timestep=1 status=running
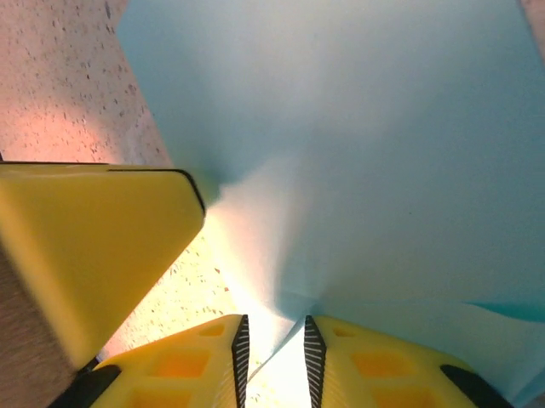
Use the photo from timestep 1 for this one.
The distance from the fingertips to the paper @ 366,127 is 2.4 inches.
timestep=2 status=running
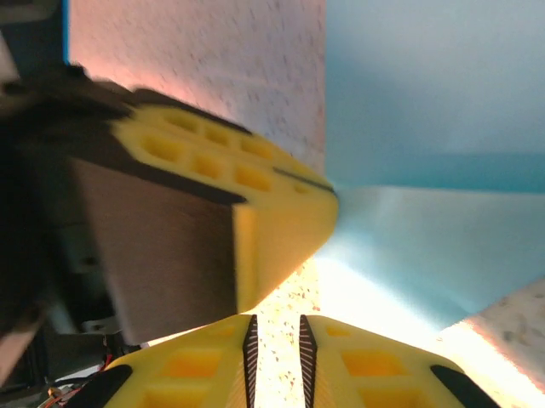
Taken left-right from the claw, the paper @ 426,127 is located 1.8 inches to the right.
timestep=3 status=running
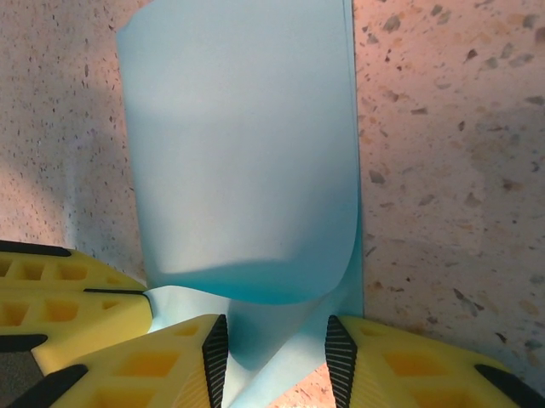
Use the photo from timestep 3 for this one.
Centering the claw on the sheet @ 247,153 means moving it 0.4 inches to the left and 1.6 inches up.
